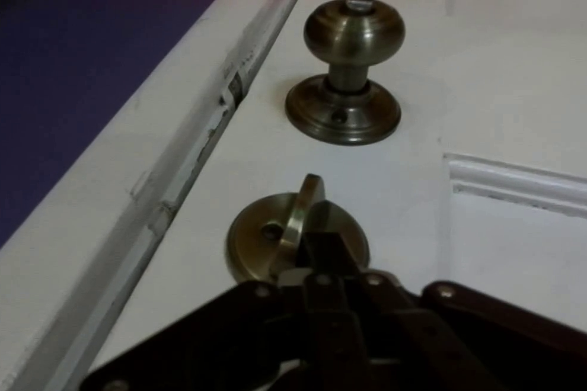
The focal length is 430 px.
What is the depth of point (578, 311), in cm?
19.9
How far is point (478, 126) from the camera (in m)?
0.26
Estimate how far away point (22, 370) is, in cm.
13.9
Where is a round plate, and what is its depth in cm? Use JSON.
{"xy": [353, 119], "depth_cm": 24.7}
